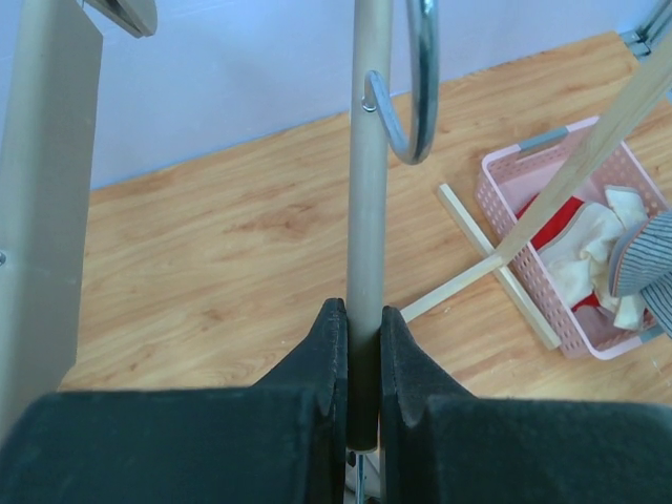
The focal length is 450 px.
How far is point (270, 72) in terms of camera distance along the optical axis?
0.595m

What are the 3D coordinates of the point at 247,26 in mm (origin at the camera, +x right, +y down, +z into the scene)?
(-99, -254, 520)

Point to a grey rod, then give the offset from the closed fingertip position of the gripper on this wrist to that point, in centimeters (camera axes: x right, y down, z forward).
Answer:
(370, 189), offset (-0.2, -3.6, -3.1)

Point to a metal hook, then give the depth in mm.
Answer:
[429, 63], 86 mm

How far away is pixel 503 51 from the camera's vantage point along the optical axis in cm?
72.8

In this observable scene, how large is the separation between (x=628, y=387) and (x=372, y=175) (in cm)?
61.2

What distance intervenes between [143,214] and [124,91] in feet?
0.581

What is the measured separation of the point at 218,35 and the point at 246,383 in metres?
0.411

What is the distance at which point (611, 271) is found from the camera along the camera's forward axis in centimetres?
50.5

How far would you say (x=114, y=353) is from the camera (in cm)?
58.8

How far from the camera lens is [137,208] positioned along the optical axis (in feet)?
2.167

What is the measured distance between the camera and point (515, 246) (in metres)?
0.538

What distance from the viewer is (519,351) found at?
0.580 metres

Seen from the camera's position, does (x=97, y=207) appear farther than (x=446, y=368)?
Yes

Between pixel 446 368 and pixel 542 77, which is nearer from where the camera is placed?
pixel 446 368

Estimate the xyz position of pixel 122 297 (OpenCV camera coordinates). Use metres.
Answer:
(-0.278, 0.060, 0.614)

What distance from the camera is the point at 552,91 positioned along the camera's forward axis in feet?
2.404

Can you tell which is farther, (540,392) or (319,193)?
(319,193)

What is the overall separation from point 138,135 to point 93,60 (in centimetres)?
43.7
